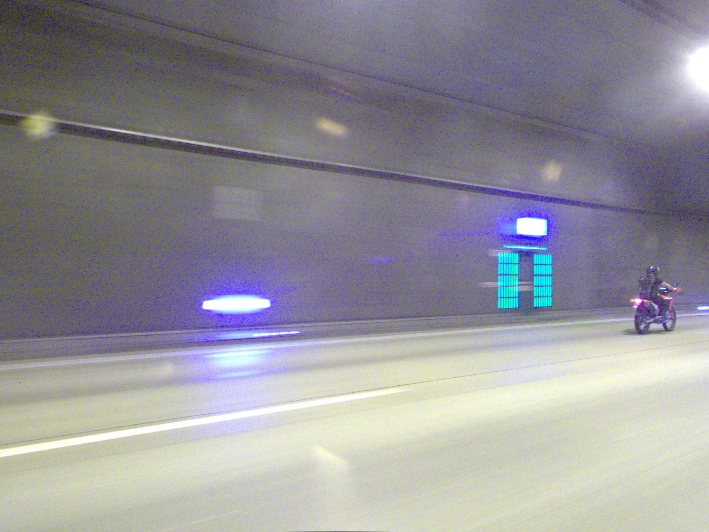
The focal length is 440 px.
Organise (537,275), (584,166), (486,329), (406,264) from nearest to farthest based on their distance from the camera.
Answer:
(486,329)
(406,264)
(537,275)
(584,166)

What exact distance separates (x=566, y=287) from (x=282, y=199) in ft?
38.0

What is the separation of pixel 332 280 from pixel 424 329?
256cm

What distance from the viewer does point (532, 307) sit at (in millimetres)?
15452

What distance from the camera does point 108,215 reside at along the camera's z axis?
8333 mm

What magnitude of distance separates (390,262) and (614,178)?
12119 mm

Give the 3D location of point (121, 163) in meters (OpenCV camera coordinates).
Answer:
(-4.59, -1.94, 8.43)

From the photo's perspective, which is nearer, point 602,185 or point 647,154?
point 602,185

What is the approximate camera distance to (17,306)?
7.52 metres

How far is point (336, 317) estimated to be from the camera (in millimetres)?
11067

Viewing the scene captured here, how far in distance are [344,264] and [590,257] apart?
11083 mm

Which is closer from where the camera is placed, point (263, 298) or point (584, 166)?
point (263, 298)

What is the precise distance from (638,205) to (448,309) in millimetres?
11533

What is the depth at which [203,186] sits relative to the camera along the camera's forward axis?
369 inches

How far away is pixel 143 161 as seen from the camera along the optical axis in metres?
8.68

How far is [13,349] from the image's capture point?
6.68m

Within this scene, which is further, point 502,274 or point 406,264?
point 502,274

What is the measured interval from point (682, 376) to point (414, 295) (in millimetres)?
6836

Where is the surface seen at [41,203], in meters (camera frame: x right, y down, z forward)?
(-5.67, -1.09, 7.73)

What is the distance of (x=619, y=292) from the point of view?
35.7 feet

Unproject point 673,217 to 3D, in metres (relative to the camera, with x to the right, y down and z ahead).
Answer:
(14.93, -2.18, 20.96)

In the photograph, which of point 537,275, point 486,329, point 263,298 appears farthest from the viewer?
point 537,275

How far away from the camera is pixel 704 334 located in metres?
11.0
